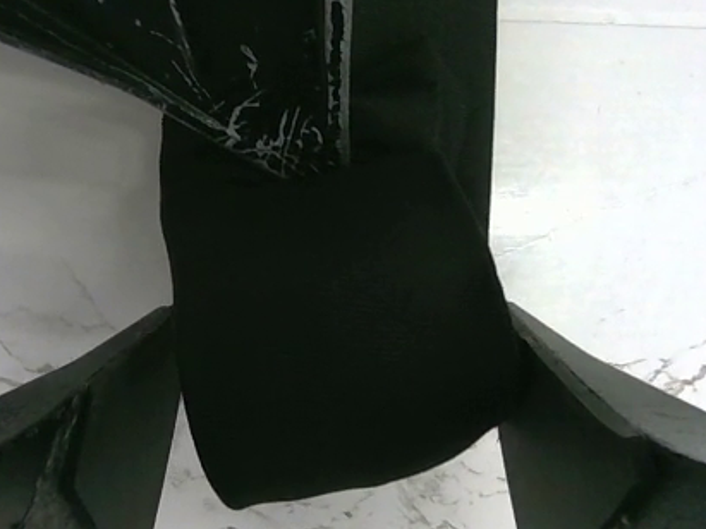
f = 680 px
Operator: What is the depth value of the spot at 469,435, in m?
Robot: 0.120
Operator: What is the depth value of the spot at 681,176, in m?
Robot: 0.156
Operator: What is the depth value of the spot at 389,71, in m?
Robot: 0.134
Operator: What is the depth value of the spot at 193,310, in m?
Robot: 0.114
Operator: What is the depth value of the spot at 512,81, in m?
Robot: 0.144
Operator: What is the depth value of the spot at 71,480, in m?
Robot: 0.088
